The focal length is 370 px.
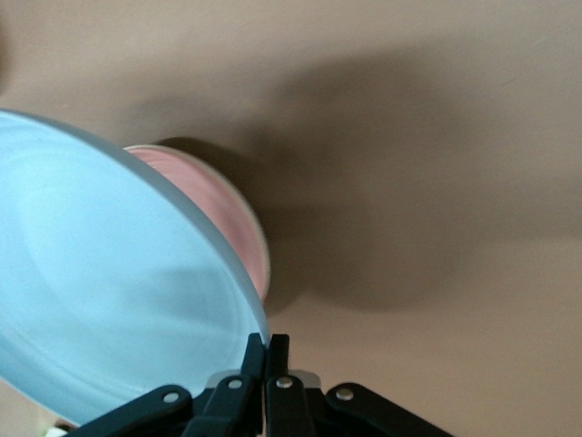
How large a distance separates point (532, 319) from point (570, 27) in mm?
198

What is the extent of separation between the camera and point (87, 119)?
0.335m

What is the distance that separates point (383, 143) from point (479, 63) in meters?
0.073

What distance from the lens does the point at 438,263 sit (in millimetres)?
280

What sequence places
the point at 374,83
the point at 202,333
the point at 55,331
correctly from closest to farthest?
the point at 202,333
the point at 55,331
the point at 374,83

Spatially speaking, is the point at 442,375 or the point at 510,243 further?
the point at 442,375

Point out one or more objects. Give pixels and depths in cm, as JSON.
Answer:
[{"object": "blue plate", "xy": [103, 284], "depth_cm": 18.7}, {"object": "pink plate", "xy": [216, 203], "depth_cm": 27.9}]

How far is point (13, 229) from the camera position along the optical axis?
7.13 inches

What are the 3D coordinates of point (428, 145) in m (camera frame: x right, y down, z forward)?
(0.093, -0.049, 0.244)

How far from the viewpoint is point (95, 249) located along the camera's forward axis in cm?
17.6

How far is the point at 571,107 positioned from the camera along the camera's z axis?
20.7 cm

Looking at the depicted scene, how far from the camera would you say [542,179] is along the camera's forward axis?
22.8 cm

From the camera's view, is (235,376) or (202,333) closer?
(235,376)

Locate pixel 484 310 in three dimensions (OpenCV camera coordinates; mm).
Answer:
(152, 72, 283)

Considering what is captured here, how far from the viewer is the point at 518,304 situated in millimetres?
271

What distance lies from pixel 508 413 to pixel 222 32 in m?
0.394

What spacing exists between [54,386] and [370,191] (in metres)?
0.237

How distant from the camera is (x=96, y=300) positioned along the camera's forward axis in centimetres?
19.4
